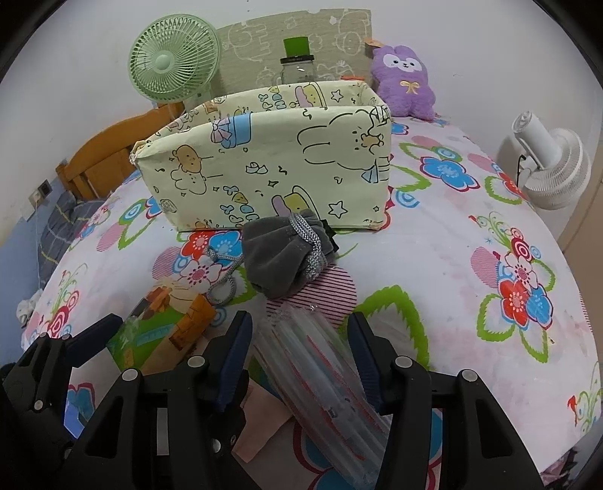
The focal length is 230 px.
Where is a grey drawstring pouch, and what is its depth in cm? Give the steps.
Position in the image: (285, 252)
Edge pixels: (244, 263), (332, 244)
Apparent size = √((332 - 244)² + (263 - 244)²) = 90 px
Real size ≈ 5.4 cm
Distance = focal length · real size / apparent size = 230 · 5.4 / 90 = 13.8 cm
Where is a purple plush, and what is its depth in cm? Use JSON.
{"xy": [398, 70], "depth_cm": 33.5}
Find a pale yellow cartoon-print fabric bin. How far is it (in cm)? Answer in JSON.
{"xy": [279, 150], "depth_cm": 13.1}
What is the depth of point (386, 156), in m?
0.125
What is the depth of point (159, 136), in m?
0.162
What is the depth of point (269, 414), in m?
0.096
